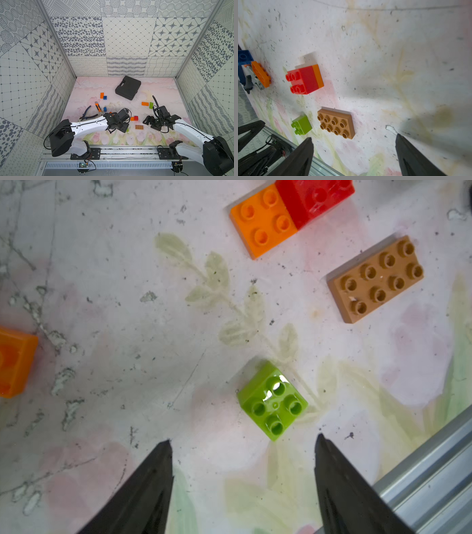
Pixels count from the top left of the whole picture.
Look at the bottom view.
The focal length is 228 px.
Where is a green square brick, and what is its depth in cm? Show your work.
Position in the image: (272, 400)
Opposite edges: (252, 420), (290, 382)
Apparent size = √((290 − 252)² + (420 − 382)²) = 54 px
Actual size ≈ 3.1 cm
Distance from the camera = focal length × actual size / apparent size = 228 × 3.1 / 54 = 13.1 cm
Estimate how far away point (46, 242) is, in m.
0.132
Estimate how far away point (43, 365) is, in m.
0.135
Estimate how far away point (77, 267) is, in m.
0.135
